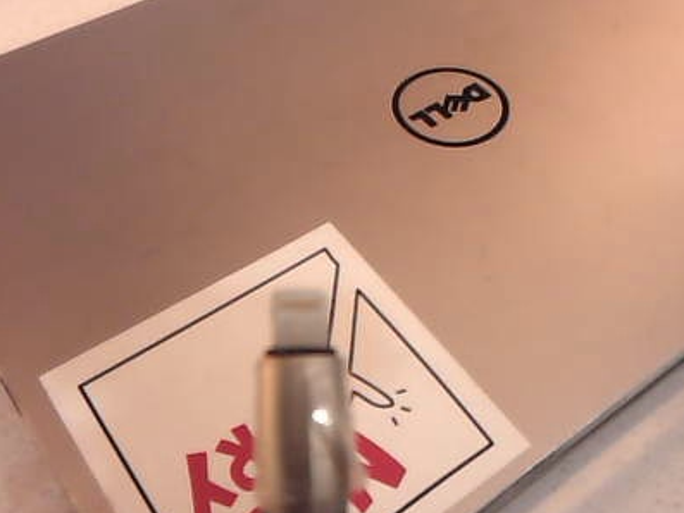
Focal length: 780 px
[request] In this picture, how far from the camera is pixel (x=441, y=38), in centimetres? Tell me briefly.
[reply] The depth of pixel (x=441, y=38) is 29.1 centimetres.
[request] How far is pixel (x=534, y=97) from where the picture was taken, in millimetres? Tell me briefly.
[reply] From where the picture was taken, pixel (x=534, y=97) is about 271 millimetres away.
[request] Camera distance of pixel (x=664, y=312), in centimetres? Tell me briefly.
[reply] The camera is separated from pixel (x=664, y=312) by 21.5 centimetres.
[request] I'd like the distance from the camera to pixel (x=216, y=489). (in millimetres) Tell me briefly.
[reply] From where the picture was taken, pixel (x=216, y=489) is about 187 millimetres away.
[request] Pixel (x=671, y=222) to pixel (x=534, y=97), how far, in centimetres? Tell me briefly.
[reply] The vector from pixel (x=671, y=222) to pixel (x=534, y=97) has a length of 6.7 centimetres.
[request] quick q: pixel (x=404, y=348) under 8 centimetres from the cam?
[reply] no
